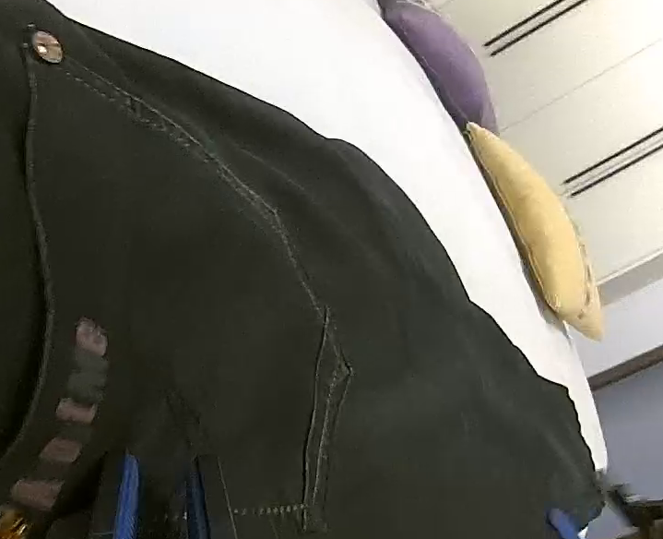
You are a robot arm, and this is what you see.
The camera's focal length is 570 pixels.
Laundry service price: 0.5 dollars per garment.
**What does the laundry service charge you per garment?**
0.5 dollars

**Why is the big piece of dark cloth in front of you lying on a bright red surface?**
It isn't; the surface is white.

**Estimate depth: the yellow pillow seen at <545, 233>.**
Approx. 91.3 centimetres.

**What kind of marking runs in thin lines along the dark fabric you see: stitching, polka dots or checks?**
Stitching

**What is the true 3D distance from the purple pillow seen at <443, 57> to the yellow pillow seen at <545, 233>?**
Approx. 37.8 centimetres.

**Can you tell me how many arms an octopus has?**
Eight arms

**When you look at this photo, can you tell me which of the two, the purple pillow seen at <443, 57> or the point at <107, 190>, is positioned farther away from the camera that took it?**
The purple pillow seen at <443, 57>.

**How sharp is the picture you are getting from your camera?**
It is somewhat soft and grainy, with fine details blurred.

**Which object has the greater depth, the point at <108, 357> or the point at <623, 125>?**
The point at <623, 125>.

